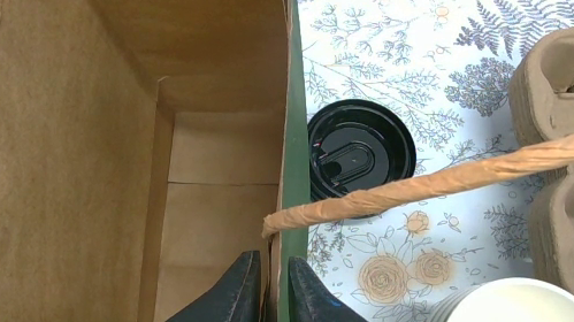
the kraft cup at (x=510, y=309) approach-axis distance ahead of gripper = 28 mm.
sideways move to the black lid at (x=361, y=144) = Right: 68 mm.
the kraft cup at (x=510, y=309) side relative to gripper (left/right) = Right.
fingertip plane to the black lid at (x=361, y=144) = 191 mm.
